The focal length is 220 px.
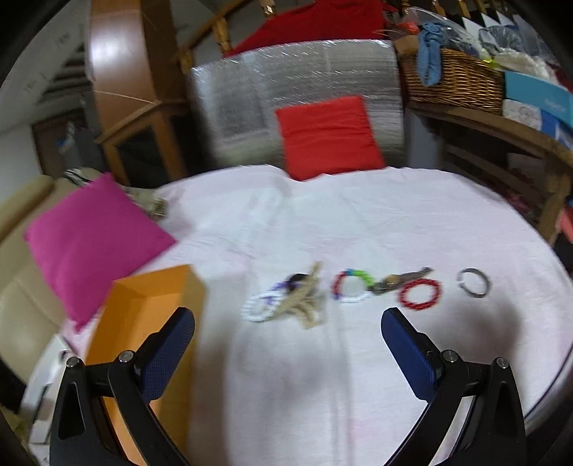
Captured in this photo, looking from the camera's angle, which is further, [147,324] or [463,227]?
[463,227]

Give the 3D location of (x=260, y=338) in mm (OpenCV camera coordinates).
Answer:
(-35, 126, 277)

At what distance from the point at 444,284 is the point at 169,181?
41.67 inches

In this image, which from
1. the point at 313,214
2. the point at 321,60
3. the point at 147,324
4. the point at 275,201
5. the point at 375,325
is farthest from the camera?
the point at 321,60

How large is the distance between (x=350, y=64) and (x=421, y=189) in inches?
27.25

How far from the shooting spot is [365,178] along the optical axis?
0.642 meters

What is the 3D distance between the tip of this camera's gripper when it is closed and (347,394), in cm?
15.5

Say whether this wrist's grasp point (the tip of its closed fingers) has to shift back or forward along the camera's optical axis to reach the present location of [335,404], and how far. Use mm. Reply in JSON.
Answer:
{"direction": "forward", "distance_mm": 55}

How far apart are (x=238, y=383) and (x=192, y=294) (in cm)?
15.0

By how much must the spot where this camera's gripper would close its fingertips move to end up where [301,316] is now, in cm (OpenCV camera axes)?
(2.1, 6.3, 16.4)

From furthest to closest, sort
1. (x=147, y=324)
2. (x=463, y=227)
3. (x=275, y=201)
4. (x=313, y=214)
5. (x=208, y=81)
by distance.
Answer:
(x=208, y=81) > (x=275, y=201) > (x=313, y=214) > (x=463, y=227) > (x=147, y=324)

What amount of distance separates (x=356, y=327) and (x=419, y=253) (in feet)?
0.585

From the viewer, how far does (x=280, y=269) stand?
379mm

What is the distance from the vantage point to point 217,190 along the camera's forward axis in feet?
2.145

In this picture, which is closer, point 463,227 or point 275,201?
point 463,227

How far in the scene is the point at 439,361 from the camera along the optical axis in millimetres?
57

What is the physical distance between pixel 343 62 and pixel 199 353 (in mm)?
1137

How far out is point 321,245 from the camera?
0.404m

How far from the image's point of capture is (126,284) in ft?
1.096

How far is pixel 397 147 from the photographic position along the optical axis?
36.44 inches

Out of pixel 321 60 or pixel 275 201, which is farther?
pixel 321 60

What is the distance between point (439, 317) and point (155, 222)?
2.419ft

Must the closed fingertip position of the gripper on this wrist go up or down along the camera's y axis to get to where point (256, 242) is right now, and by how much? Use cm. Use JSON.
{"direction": "up", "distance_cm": 4.1}

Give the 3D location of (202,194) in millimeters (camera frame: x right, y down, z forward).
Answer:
(-267, -163, 653)

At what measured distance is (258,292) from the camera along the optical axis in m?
0.349

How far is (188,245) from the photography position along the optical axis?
0.534m

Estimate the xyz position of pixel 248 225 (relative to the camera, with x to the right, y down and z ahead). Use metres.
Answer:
(-0.096, -0.051, 0.547)
